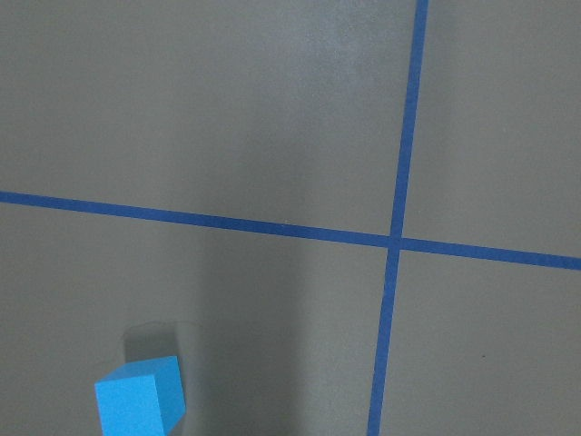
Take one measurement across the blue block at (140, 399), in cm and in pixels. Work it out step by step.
Actual size ≈ 6.6 cm
Endpoints: (98, 407), (182, 393)
Apparent size = √((182 − 98)² + (407 − 393)²) = 85 px
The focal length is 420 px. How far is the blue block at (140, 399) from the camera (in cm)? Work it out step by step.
Depth = focal length × actual size ÷ apparent size = 420 × 6.6 ÷ 85 = 32.6 cm
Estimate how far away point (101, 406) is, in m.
0.32
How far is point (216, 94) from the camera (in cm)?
36.9
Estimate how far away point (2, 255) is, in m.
0.38
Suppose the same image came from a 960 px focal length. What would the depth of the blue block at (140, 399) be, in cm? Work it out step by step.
Depth = focal length × actual size ÷ apparent size = 960 × 6.6 ÷ 85 = 74.5 cm
